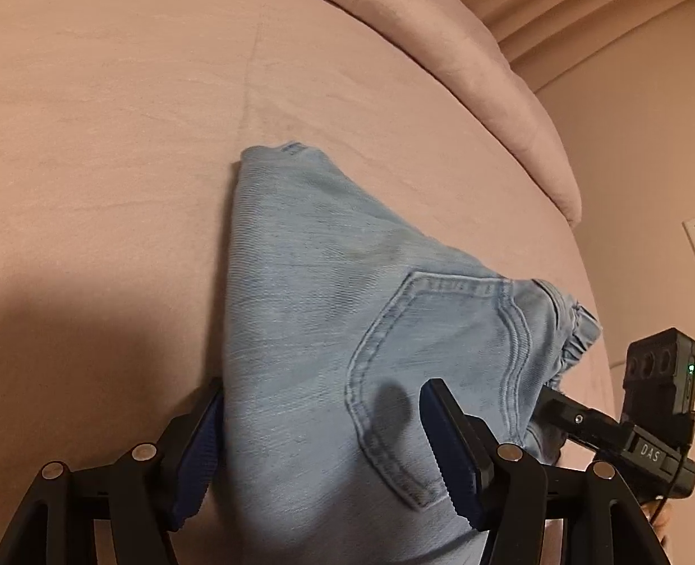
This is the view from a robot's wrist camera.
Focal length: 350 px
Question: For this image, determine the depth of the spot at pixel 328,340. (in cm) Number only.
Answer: 10.9

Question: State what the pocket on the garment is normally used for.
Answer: Holding small personal items

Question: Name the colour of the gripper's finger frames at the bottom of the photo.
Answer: Black

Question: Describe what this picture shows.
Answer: A folded piece of blue denim clothing with a pocket lies on a pinkish-beige padded surface, with black gripper fingers at the bottom and another black device at the right.

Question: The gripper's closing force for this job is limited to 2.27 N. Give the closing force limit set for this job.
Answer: 2.27 N

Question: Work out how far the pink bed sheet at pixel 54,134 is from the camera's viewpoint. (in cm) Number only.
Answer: 7.8

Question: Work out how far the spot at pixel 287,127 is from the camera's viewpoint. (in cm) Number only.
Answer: 15.7

